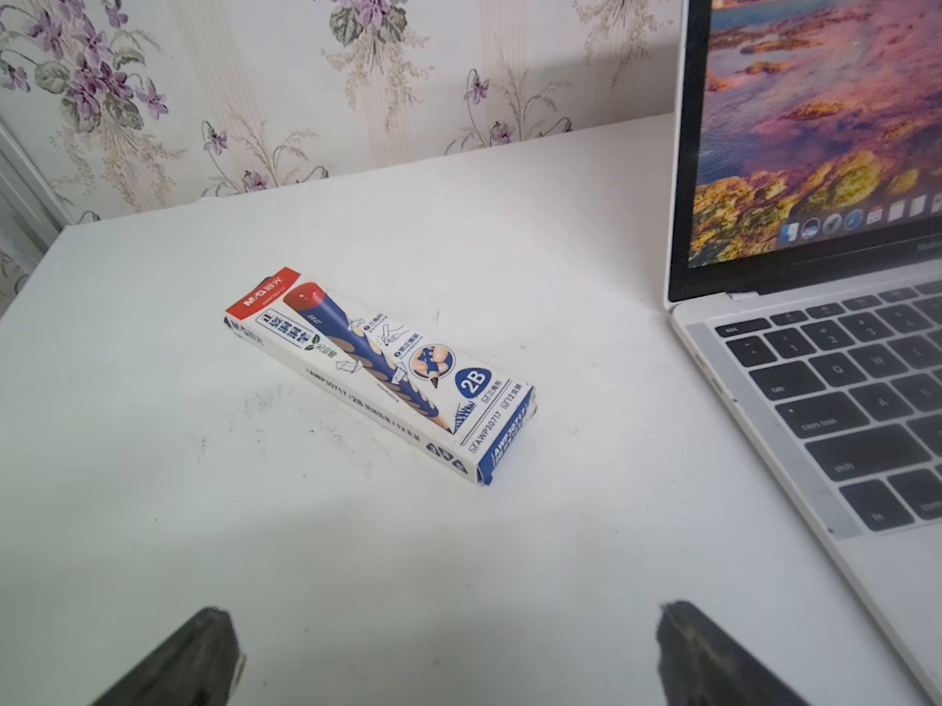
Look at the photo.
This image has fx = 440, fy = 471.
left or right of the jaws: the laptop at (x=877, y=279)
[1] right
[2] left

1

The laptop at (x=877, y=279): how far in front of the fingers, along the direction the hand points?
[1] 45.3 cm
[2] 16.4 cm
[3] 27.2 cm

2

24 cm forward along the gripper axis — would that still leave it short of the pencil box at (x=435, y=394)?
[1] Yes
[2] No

2

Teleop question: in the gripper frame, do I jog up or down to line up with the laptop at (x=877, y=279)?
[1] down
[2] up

2

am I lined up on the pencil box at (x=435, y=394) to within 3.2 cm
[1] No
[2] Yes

2

